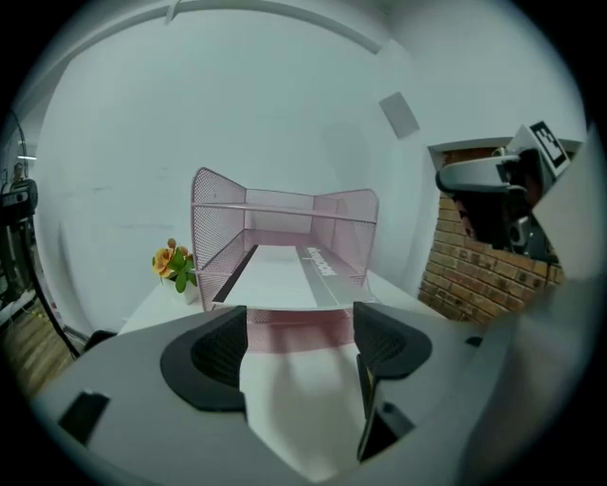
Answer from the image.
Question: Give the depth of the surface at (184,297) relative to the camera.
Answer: 0.257 meters

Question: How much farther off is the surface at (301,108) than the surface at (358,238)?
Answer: 0.223 meters

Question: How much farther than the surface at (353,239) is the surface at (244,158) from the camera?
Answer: 0.197 meters

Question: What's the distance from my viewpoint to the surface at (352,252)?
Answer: 0.229 meters

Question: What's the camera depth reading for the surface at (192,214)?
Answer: 0.130 meters

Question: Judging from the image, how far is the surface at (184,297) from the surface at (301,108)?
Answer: 0.714 meters

